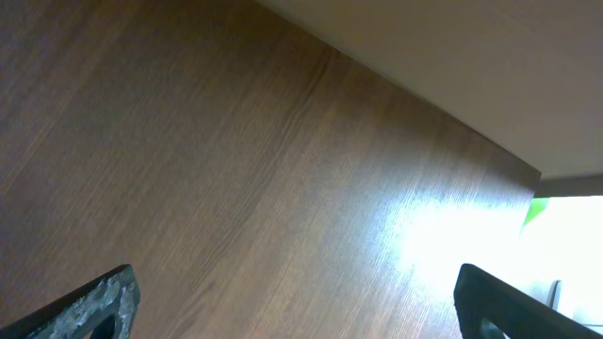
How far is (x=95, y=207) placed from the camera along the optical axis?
0.380 m

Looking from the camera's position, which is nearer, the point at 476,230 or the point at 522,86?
the point at 522,86

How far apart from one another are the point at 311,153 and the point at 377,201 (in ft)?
0.388

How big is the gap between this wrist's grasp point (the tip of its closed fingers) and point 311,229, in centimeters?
32.9

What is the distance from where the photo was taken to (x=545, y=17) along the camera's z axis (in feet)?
0.904

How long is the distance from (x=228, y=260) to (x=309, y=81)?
0.274 meters

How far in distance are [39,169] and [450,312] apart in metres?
0.582

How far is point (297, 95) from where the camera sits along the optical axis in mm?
441

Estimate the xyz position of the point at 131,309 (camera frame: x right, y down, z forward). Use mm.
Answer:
(-50, 42, 91)

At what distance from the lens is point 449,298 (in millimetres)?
439

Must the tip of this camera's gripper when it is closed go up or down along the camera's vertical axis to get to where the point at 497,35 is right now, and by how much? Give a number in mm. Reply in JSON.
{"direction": "up", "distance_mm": 173}

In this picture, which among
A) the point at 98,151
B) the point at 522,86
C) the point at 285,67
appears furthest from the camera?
the point at 285,67

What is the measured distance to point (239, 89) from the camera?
0.429 m

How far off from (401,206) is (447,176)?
89 millimetres

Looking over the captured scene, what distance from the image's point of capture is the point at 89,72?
40.0 cm

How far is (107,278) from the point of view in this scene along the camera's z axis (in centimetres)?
8.1

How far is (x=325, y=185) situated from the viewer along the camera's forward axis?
431mm

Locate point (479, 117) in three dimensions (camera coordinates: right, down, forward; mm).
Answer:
(264, -76, 445)

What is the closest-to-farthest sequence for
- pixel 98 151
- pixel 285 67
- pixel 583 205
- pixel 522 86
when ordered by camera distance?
pixel 522 86, pixel 98 151, pixel 285 67, pixel 583 205

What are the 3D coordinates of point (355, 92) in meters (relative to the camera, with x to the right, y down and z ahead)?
(0.085, -0.113, 0.456)

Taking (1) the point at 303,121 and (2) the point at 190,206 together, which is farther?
(1) the point at 303,121

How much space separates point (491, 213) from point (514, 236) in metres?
0.052

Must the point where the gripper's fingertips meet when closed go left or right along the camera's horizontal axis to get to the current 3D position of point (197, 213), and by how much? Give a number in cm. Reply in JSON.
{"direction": "left", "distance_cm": 13.2}

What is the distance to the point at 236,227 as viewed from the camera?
1.326ft

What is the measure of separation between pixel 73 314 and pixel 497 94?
459mm

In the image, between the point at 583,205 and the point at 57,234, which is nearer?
the point at 57,234

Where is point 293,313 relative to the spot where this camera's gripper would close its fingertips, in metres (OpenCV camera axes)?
(-0.007, 0.156, 0.307)
